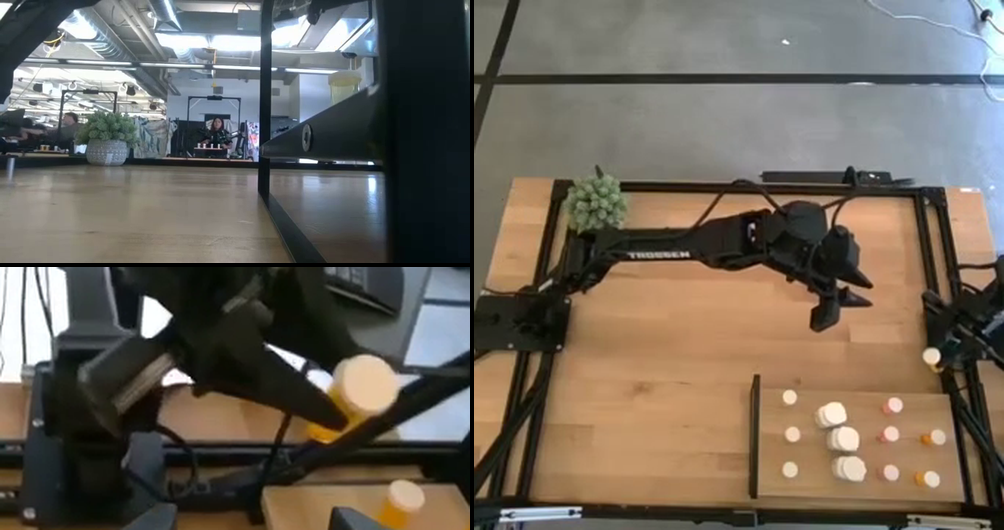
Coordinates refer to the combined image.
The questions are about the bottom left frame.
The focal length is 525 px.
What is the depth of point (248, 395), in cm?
27.0
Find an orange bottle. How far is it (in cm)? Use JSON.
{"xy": [359, 391], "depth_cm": 24.1}
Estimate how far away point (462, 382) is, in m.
0.425
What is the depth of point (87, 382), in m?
0.248
